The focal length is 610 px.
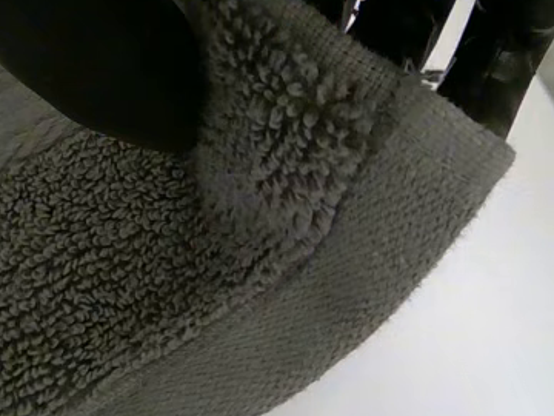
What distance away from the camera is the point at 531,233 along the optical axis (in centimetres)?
43.1

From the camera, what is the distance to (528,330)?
37.2cm

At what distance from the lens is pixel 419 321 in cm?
30.3

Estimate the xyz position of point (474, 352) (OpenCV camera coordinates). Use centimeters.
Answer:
(10.5, 7.6, 32.4)

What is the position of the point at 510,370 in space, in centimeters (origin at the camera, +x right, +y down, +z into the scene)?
(12.9, 9.0, 33.9)

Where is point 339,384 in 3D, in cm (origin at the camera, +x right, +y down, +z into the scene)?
(2.6, 7.3, 25.1)

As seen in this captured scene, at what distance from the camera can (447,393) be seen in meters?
0.29

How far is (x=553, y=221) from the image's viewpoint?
467 millimetres

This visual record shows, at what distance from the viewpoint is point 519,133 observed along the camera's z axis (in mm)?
499

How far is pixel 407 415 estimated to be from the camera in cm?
27.0

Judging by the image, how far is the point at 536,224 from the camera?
1.454 feet

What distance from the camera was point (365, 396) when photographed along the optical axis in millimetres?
258
